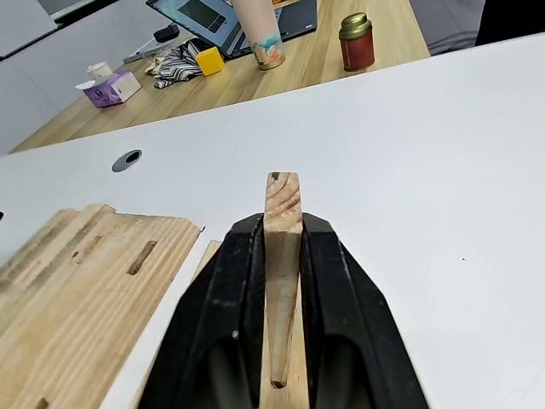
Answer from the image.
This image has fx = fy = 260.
the point at (x=444, y=380) depth:
150 millimeters
the point at (x=367, y=218) depth:
234 millimeters
the point at (x=428, y=65) depth:
352 millimeters
